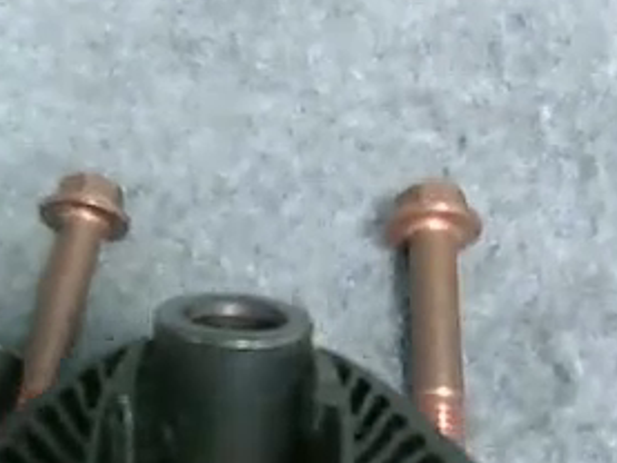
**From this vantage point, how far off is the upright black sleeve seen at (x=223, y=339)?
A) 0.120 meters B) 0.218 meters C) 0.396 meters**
A)

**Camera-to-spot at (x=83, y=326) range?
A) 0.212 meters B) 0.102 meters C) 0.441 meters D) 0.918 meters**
A)

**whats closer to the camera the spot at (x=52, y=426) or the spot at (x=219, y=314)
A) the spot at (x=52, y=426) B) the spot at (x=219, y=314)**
A)

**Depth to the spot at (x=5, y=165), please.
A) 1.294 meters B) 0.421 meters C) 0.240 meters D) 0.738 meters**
C)

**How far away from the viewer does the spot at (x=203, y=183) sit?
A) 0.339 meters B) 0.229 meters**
B)

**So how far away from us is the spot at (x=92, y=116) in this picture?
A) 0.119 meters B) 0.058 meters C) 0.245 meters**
C)

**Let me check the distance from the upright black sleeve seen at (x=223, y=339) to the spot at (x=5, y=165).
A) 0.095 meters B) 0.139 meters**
B)

